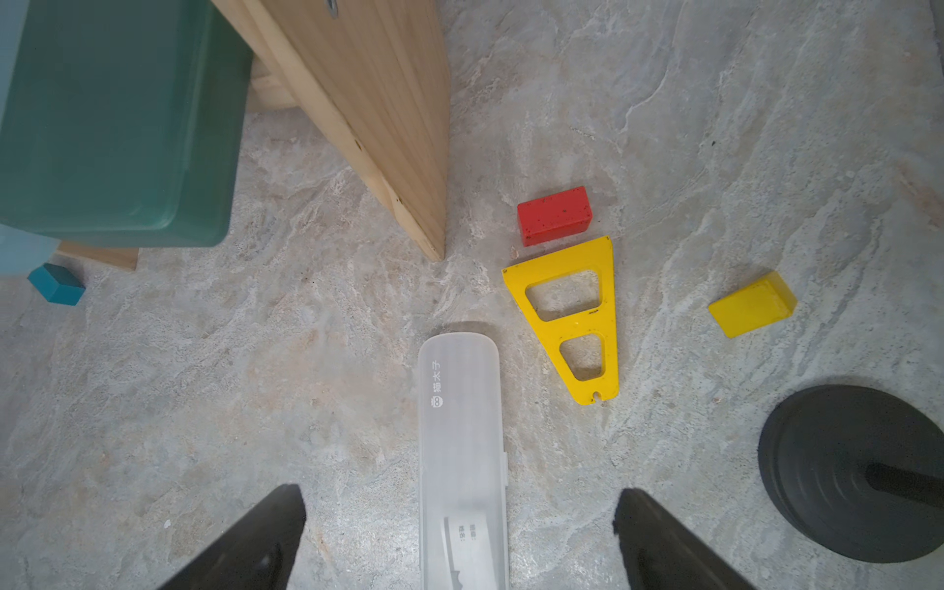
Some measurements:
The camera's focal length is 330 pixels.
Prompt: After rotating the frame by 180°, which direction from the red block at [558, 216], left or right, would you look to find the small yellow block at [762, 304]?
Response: left

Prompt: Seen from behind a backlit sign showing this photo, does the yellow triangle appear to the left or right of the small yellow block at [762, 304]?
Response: right

